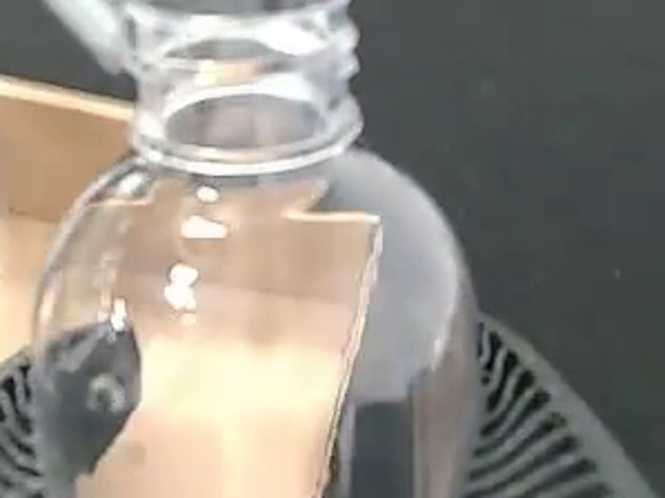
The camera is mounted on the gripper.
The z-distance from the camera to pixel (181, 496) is 10 cm.
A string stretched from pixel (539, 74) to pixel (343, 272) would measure 29 cm.
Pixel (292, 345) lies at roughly 10 cm from the camera.
